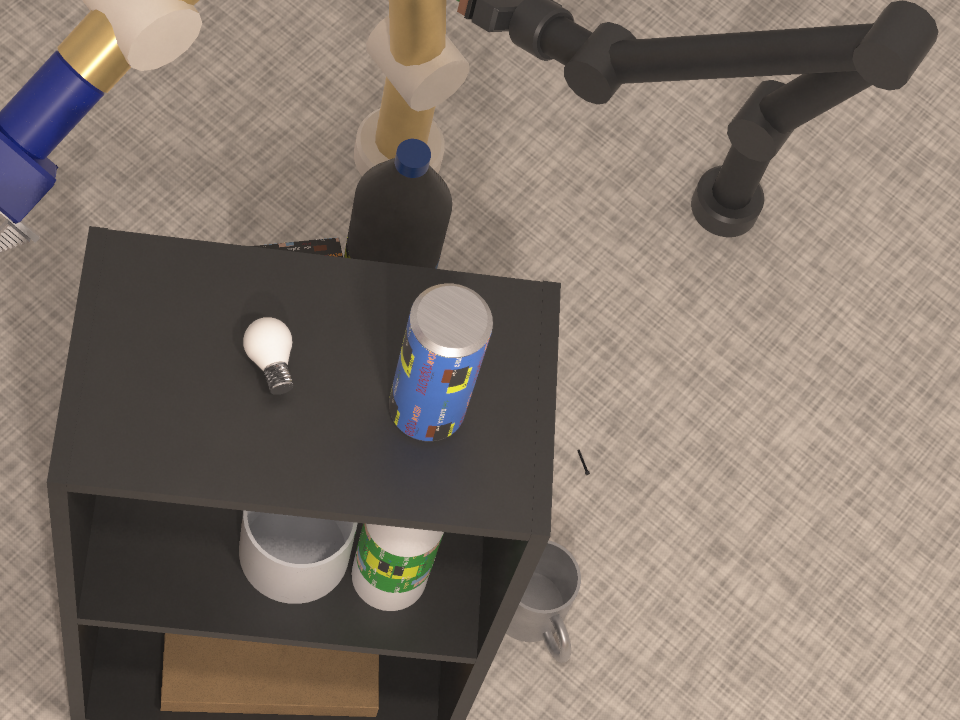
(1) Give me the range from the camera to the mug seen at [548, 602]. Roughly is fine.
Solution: I'd say 1.9 meters.
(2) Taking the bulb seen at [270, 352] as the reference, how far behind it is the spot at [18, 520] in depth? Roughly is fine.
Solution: That's about 0.5 meters.
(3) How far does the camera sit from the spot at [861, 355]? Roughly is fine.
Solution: I'd say 2.1 meters.
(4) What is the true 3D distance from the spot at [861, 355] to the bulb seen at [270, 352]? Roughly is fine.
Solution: The distance is about 0.9 meters.
